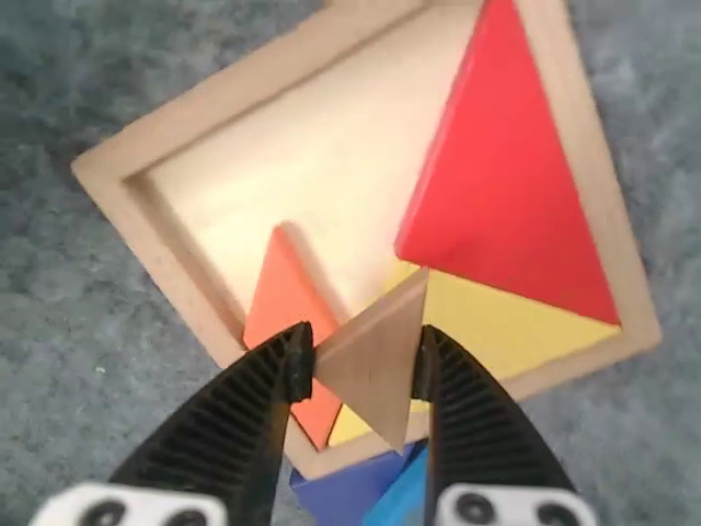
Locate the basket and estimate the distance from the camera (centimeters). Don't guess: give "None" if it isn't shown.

None

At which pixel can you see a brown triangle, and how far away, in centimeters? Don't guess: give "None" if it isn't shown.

(378, 389), 11.5cm

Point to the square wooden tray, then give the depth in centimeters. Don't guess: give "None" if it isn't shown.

(202, 113), 12.5cm

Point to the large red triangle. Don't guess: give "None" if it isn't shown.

(503, 186)

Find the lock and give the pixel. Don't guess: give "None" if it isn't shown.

None

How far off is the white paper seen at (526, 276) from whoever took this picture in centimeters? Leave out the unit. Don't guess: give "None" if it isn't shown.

None

